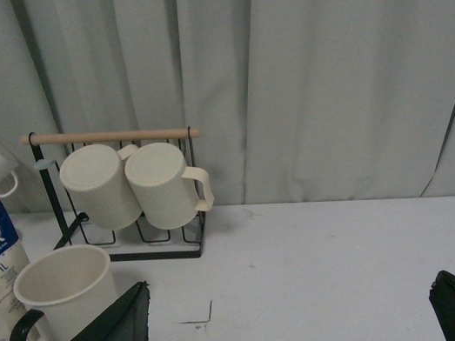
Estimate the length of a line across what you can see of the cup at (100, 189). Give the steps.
True size: about 10.7 cm
Opposite edges: (97, 145), (103, 227)
Size in the image = sqrt((103 - 97)^2 + (227 - 145)^2) = 82 px
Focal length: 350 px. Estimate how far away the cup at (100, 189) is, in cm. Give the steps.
Depth = focal length * true size / size in the image = 350 * 10.7 / 82 = 45.7 cm
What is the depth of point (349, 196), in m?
0.632
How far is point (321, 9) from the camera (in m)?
0.445
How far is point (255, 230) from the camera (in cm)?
56.9
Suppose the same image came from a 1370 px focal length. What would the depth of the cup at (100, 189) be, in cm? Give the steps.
Depth = focal length * true size / size in the image = 1370 * 10.7 / 82 = 178.8 cm
